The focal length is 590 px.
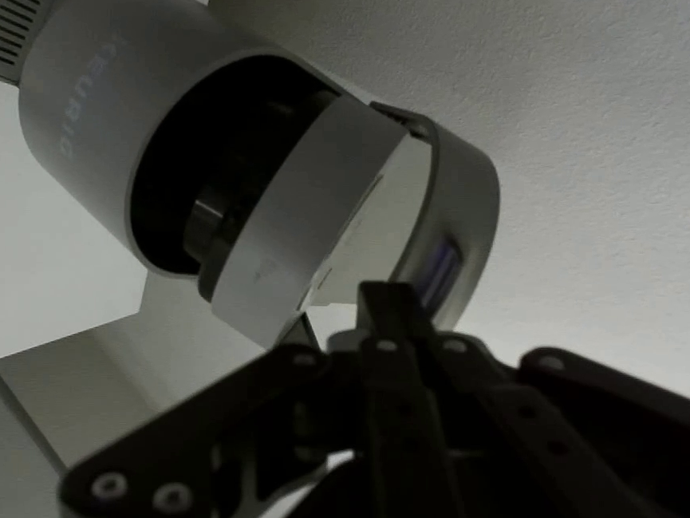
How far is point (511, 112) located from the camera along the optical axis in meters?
0.605

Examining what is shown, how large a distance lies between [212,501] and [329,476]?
0.019 metres

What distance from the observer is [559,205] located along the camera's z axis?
604 mm

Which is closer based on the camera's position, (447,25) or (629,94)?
(629,94)

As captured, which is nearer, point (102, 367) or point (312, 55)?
point (312, 55)

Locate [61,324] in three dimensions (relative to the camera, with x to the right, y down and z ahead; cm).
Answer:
(-31.0, 7.2, 61.5)

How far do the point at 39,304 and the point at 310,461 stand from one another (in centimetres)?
54.6

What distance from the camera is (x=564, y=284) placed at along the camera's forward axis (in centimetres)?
62.2

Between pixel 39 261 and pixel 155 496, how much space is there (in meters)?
0.534

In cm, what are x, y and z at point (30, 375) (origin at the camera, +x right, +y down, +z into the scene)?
(-58.5, 21.8, 104.1)

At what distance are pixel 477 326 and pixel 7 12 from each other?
55.0cm

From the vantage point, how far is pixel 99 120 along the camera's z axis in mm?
213

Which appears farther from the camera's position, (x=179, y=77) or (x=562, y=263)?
(x=562, y=263)

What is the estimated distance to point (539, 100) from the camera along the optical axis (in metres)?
0.586

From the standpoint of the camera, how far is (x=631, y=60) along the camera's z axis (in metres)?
0.535

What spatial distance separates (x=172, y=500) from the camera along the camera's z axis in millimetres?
85

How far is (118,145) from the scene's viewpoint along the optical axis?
8.21 inches
